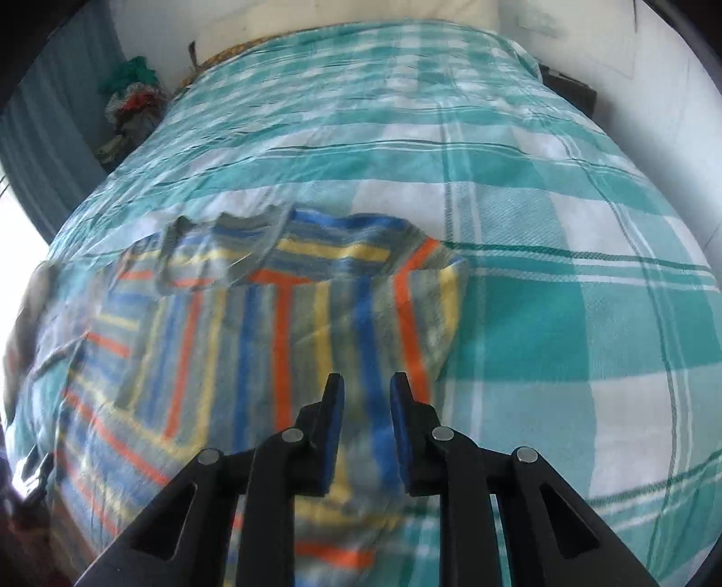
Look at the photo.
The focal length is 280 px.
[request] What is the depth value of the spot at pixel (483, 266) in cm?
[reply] About 16.8 cm.
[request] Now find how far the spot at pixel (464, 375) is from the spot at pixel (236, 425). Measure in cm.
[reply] Straight line: 13.0 cm.
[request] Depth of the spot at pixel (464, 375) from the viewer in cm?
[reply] It's roughly 14.0 cm from the lens.
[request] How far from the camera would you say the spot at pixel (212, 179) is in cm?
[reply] Its depth is about 30.8 cm.
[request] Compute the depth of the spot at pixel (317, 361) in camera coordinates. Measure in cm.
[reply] About 15.0 cm from the camera.
